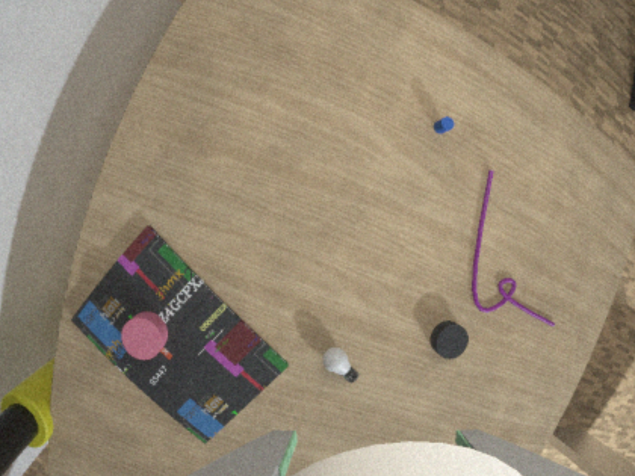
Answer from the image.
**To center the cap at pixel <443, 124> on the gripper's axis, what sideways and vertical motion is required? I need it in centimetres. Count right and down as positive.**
9.8, -24.9

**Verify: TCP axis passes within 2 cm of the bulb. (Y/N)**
N

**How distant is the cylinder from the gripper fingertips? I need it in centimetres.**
35.1

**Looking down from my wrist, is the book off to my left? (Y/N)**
Y

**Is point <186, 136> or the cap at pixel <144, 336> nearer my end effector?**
cap at pixel <144, 336>

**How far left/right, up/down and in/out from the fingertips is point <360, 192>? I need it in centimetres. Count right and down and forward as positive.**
-0.1, -16.6, 29.7

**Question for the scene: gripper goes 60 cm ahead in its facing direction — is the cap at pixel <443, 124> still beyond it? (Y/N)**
N

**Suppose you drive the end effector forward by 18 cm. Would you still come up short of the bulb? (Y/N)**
Y

